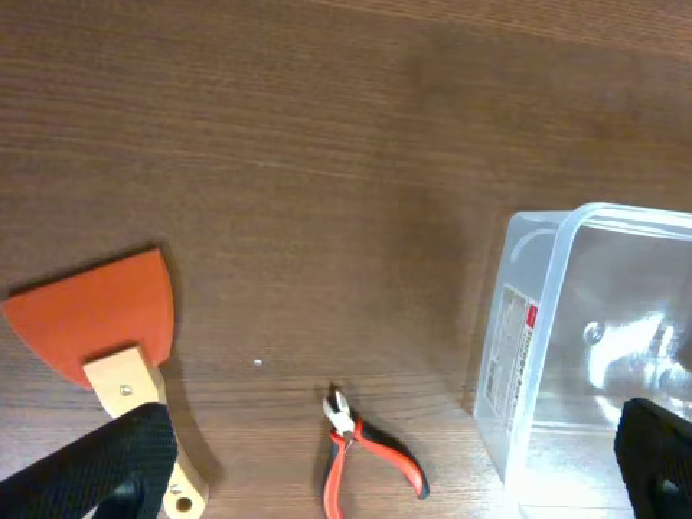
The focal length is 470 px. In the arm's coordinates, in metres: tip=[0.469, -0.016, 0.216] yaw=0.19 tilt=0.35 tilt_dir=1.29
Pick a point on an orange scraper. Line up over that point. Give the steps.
Orange scraper: at (91, 319)
Where the gripper would land: (342, 263)
Gap right in the picture ~ -0.156 m
Gap up in the picture ~ -0.031 m
Picture right, in the arm's axes = (cos(yaw), sin(yaw)) = (cos(0.19), sin(0.19)) = (0.982, 0.189)
Picture up, in the arm's axes = (-sin(yaw), cos(yaw)) = (-0.189, 0.982)
Move = gap right * picture right + gap up * picture up = -0.156 * (0.982, 0.189) + (-0.031) * (-0.189, 0.982) = (-0.147, -0.060) m
Target = tip + move = (0.469, -0.016) + (-0.147, -0.060) = (0.322, -0.076) m
Length of the move = sqrt((-0.147)**2 + (-0.060)**2) = 0.159 m
Lined up already (within 0.02 m)? 0.159 >= 0.02, so no
